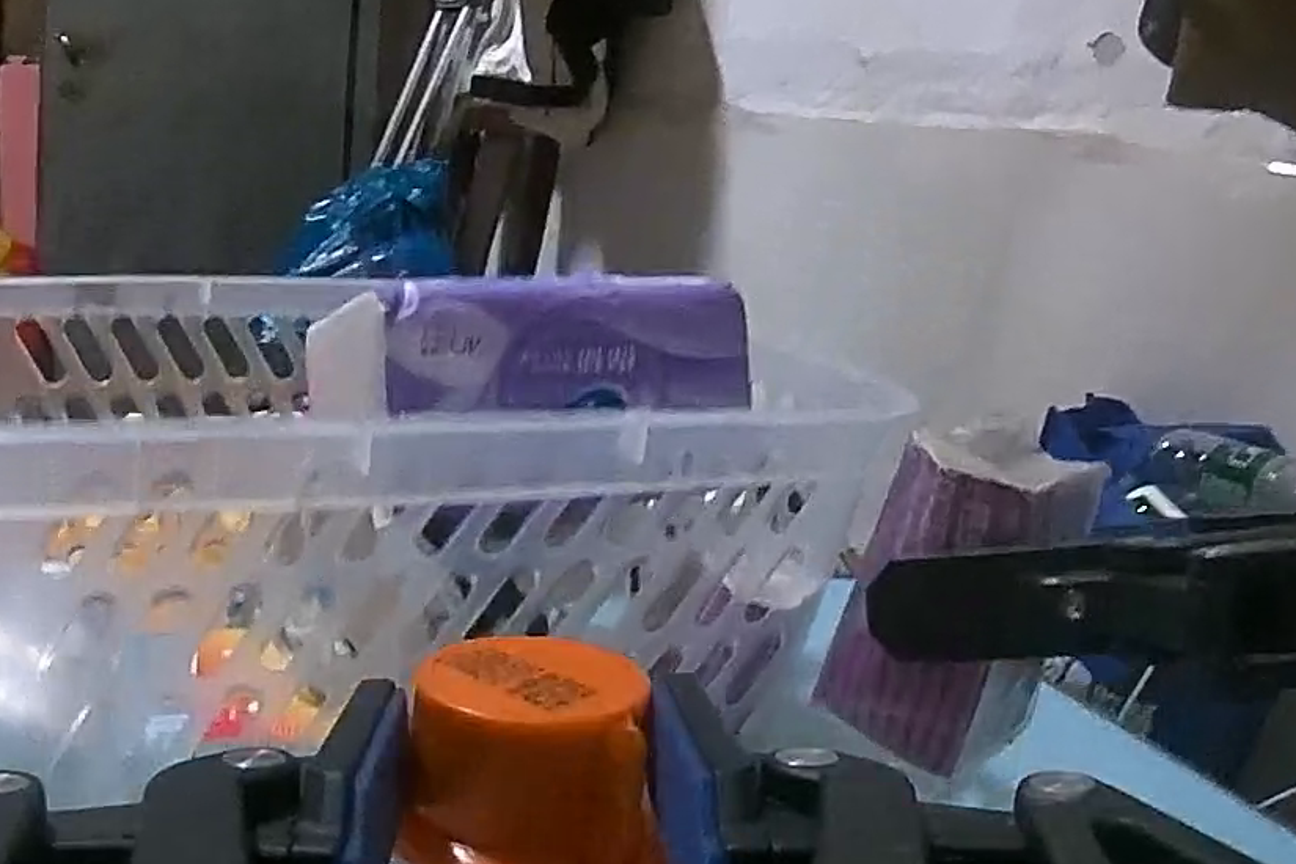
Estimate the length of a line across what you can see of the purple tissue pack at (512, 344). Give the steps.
Actual span ≈ 13.3 cm
Edges: (308, 349), (746, 340)
Apparent span = √((746 - 308)² + (349 - 340)²) = 438 px
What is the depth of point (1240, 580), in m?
0.13
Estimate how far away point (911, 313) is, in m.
1.08
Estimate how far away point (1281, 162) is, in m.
0.71
